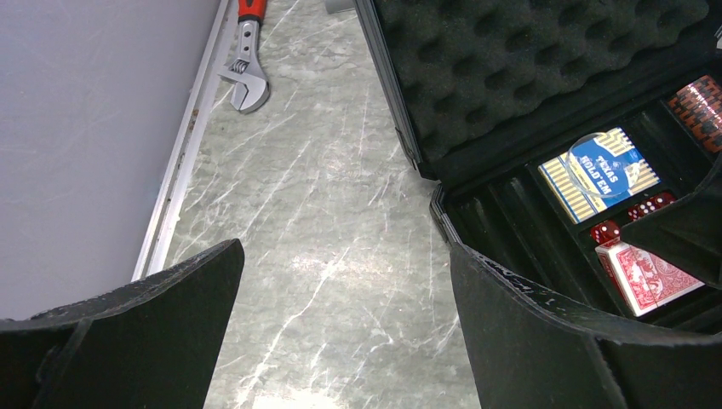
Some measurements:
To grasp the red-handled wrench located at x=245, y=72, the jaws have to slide left.
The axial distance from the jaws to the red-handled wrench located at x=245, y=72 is 32 cm.
